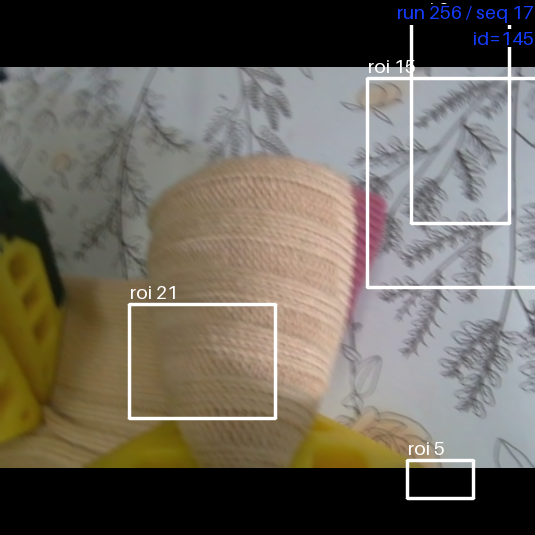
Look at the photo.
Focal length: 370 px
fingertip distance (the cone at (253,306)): 0.037 metres.
